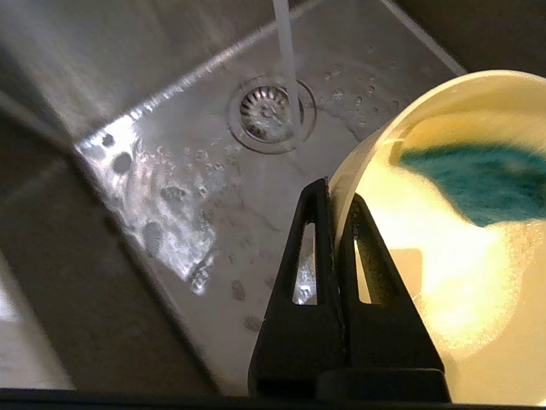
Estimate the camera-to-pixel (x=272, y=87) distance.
42.0 centimeters.
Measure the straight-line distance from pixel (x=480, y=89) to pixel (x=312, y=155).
I'd say 28.7 centimeters.
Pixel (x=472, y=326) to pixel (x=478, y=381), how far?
It comes to 2.4 centimeters.
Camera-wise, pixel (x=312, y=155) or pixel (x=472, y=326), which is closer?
That would be pixel (x=472, y=326).
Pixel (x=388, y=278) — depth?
Maybe 9.2 centimeters.
